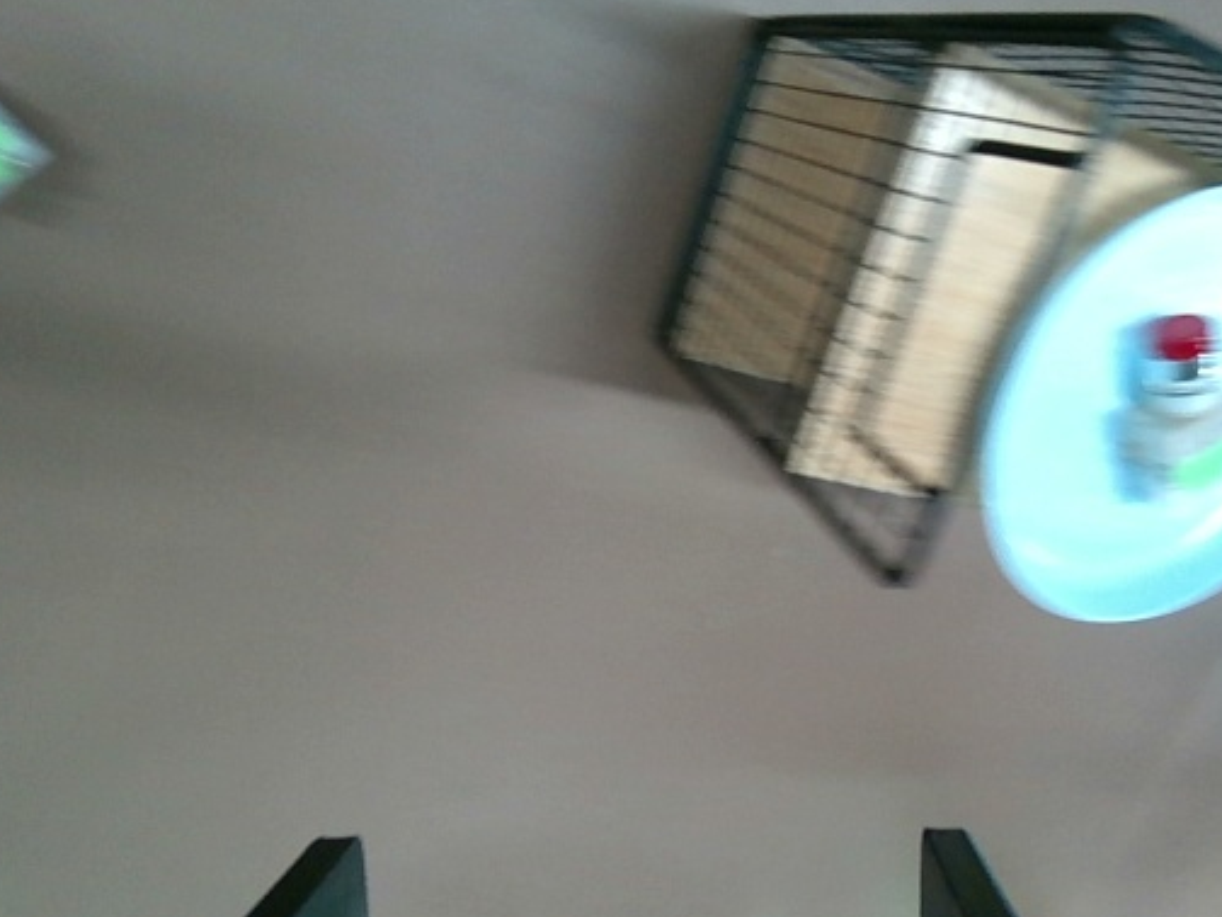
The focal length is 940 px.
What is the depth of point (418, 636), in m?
0.508
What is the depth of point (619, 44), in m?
0.411
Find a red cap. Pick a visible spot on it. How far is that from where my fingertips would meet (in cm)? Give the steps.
Where the fingertips would meet: pixel (649, 853), depth ≈ 16.4 cm
Red cap: pixel (1181, 335), depth ≈ 34.6 cm
Forward = object depth - fingertip depth = 34.6 - 16.4 = 18.2 cm
Right of the fingertips ≈ 18.6 cm
Down from the fingertips ≈ -12.2 cm
Total distance = sqrt(forward^2 + right^2 + down^2) = sqrt(18.2^2 + 18.6^2 + (-12.2)^2) = 28.7 cm
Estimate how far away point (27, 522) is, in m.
0.418
